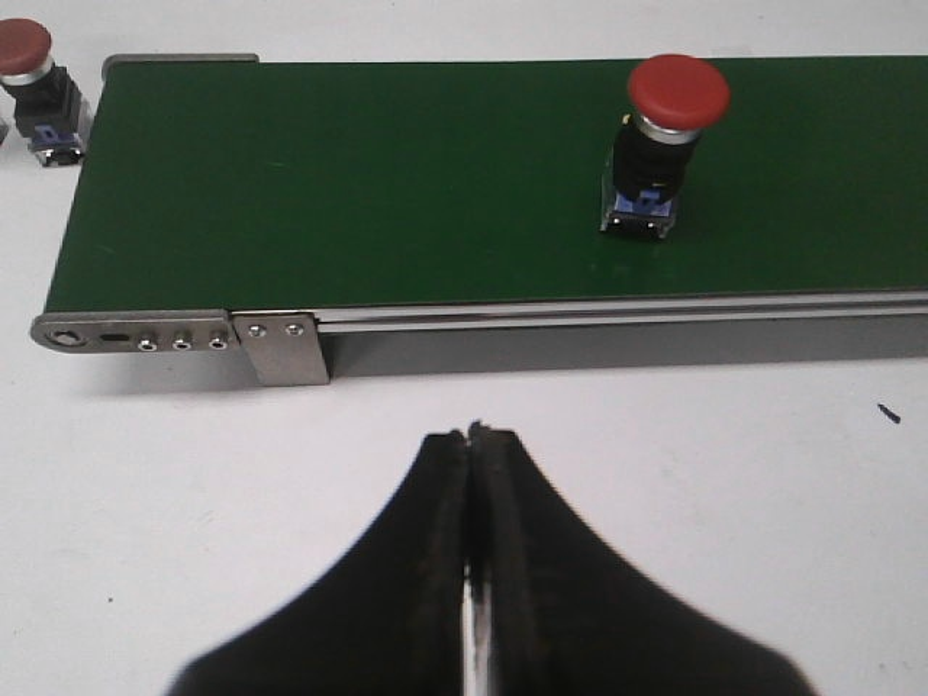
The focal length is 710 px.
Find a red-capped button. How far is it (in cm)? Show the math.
Pixel: (677, 90)
Endpoints: (630, 92), (730, 92)
Span in pixels = 730 - 630 = 100 px
Actual span: about 3.9 cm
Depth = focal length * actual span / span in pixels = 710 * 3.9 / 100 = 27.7 cm
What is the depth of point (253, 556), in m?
0.322
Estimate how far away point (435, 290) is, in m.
0.312
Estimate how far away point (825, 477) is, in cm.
35.3
